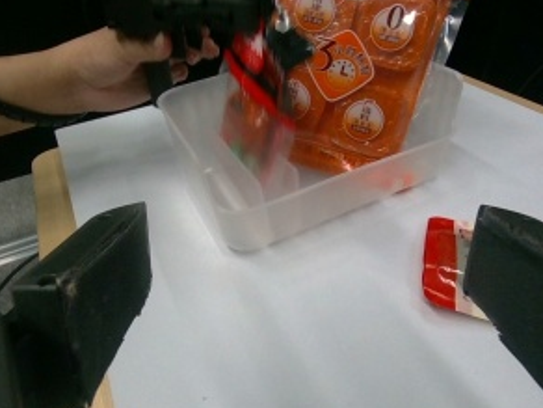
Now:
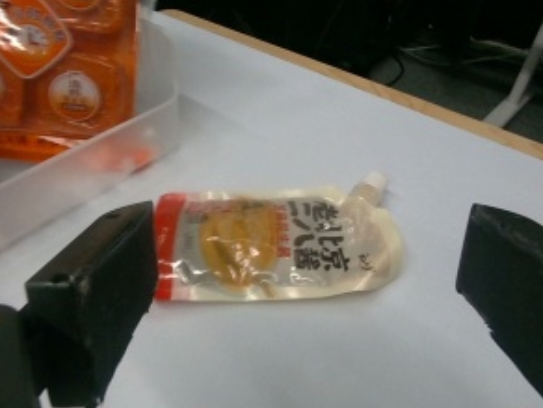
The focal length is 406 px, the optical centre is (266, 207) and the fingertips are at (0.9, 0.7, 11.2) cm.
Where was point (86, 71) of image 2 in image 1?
[378, 101]
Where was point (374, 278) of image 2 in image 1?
out of view
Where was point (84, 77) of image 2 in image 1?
[375, 105]
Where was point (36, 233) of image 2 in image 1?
[317, 228]
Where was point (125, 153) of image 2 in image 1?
[397, 176]
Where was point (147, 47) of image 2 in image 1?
[432, 88]
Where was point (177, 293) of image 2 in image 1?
[458, 305]
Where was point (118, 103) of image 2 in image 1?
[396, 130]
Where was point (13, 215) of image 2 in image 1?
[311, 210]
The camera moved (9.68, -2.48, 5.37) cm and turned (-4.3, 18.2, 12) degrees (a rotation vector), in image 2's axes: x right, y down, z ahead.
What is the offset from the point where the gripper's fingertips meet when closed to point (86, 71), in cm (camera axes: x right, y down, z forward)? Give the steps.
Match in image 1: (378, 101)
Lens distortion: small
With the camera's turn undone = (378, 101) rotated by (4.3, -18.2, -12) degrees = (221, 63)
Disparity in x = 221 - 86 = 135 px
Pixels from centre = 221 - 266 = -45 px
Depth = (focal length * move right - pixels from centre * move ahead) / disparity = (406 * 9.68 - (-45) * 5.37) / 135 = (3930.08 - (-241.65)) / 135 = 4171.73 / 135 = 30.9 cm
Right of the camera ≈ -13.9 cm
Down from the camera ≈ -10.4 cm
Offset = (right, down, depth) - fingertips = (-13.9, -10.4, 30.9) - (0.9, 0.7, 11.2) = (-14.8, -11.1, 19.7) cm
Between the fingers? no
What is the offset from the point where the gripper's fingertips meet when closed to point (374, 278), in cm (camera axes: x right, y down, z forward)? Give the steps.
Match in image 1: out of view, so can't triangulate
Depth by eye ≈ 23.9 cm
Right of the camera = (x - centre x) * depth / focal length = (374 - 266) * 23.9 / 406 = 6.4 cm
Down from the camera = (y - centre y) * depth / focal length = (278 - 207) * 23.9 / 406 = 4.2 cm
Offset = (right, down, depth) - fingertips = (6.4, 4.2, 23.9) - (0.9, 0.7, 11.2) = (5.5, 3.5, 12.7) cm
Between the fingers? no
